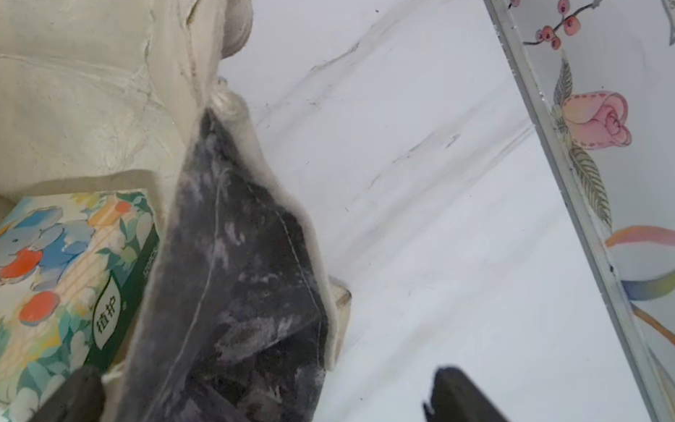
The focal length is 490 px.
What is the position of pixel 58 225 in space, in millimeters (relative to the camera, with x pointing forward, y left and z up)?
(258, 157, -8)

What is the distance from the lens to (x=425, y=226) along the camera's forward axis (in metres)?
0.391

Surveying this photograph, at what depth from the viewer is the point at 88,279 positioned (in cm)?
23.2

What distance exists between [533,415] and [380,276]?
129mm

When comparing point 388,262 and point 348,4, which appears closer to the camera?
point 388,262

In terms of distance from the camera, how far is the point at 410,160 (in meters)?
0.401

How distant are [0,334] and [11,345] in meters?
0.011

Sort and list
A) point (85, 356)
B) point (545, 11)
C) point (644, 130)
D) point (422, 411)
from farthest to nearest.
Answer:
point (545, 11) → point (644, 130) → point (422, 411) → point (85, 356)

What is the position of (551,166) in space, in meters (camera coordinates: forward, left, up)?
(0.426, -0.170, 0.038)

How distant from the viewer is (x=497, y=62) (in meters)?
0.437

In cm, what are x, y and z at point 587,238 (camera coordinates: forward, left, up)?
(41.8, -18.8, -1.4)

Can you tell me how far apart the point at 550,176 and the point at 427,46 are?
0.140 metres

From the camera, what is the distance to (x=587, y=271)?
1.338 feet

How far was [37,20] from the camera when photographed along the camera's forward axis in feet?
0.727

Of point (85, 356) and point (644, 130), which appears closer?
point (85, 356)

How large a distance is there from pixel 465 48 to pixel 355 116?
121mm

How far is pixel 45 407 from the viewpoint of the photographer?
0.274ft

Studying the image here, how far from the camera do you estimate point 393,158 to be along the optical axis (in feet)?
1.309

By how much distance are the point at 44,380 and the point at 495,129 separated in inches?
14.16

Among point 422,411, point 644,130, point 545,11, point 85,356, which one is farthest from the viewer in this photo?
point 545,11

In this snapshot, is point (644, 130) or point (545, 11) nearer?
point (644, 130)

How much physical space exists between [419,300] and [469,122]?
143 mm

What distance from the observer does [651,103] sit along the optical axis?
1.281 feet
